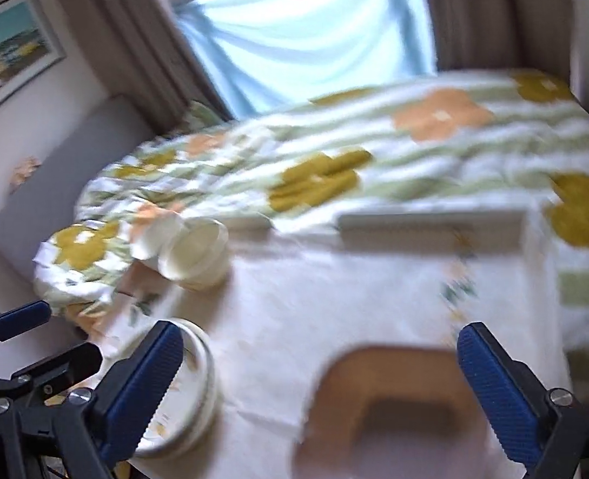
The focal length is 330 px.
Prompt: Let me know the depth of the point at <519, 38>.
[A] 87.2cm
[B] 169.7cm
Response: [A] 87.2cm

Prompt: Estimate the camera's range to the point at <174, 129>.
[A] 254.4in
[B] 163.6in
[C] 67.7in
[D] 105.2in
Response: [C] 67.7in

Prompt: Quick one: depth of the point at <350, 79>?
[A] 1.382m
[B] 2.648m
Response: [A] 1.382m

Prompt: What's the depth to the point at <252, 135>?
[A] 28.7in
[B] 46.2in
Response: [B] 46.2in

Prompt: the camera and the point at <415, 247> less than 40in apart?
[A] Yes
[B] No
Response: [A] Yes

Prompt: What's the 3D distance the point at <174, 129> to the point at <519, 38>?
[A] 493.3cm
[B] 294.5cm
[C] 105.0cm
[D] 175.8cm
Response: [D] 175.8cm

